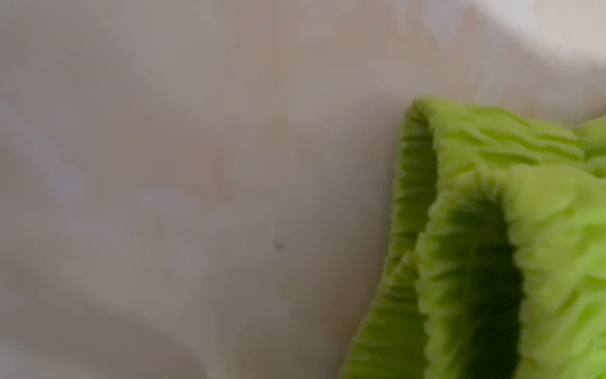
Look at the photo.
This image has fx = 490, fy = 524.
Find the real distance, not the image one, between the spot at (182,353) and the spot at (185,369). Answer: Close to 0.3cm.
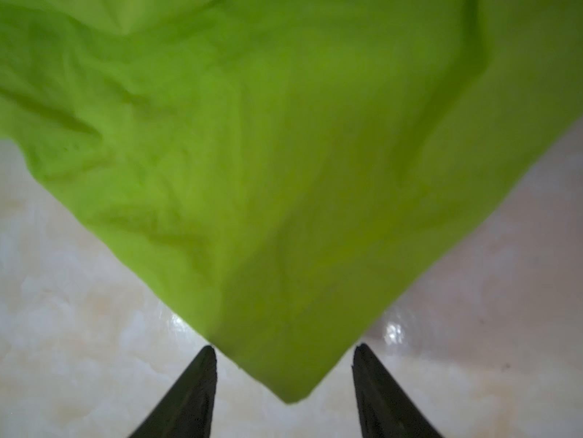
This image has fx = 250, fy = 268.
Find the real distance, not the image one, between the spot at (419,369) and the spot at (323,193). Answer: Close to 8.2cm.
